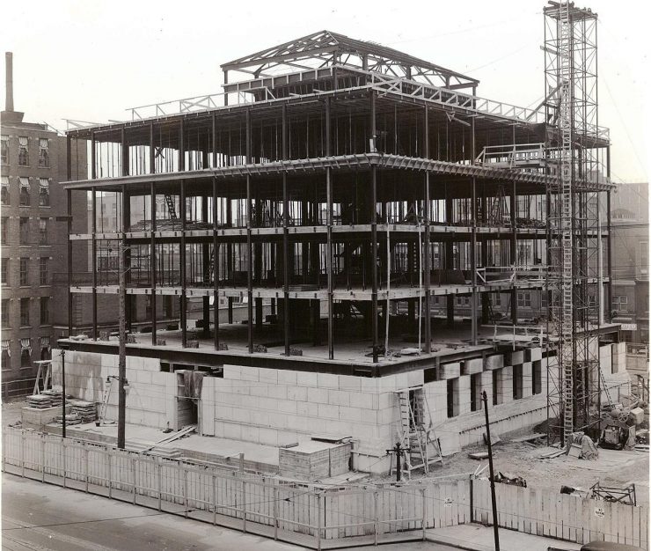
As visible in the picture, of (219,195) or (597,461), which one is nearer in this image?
(597,461)

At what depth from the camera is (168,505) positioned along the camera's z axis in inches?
1125

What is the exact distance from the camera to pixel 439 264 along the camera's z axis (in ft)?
240

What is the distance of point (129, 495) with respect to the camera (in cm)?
2984

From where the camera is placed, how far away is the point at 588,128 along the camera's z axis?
49.6 meters

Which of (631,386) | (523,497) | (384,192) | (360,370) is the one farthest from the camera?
(631,386)

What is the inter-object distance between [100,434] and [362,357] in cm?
1417

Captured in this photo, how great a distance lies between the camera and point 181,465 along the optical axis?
2831 cm

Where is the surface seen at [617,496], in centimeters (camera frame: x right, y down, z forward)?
(1107, 840, 2958)

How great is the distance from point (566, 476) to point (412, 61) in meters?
27.5

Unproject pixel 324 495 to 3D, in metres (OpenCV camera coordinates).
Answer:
(-0.04, 6.98, 24.78)

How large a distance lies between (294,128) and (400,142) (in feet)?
24.5

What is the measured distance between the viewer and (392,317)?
56.4 metres

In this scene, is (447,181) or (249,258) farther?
(447,181)

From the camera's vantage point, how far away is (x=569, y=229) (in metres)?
39.9

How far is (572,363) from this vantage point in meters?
39.5

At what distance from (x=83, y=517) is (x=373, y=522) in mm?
10531

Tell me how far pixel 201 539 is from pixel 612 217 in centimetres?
5298

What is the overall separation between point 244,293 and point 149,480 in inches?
576

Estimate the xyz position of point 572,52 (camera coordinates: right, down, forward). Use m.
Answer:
(12.62, -11.41, 39.84)

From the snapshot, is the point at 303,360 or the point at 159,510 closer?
the point at 159,510

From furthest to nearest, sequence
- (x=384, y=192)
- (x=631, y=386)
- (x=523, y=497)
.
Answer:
(x=631, y=386) > (x=384, y=192) > (x=523, y=497)

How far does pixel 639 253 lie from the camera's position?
68.8 meters
